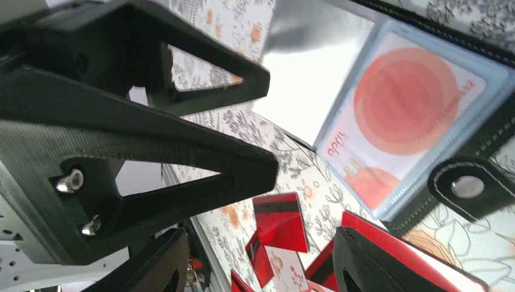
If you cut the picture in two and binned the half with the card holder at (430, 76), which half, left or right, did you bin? Right
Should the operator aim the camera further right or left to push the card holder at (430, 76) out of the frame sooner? Left
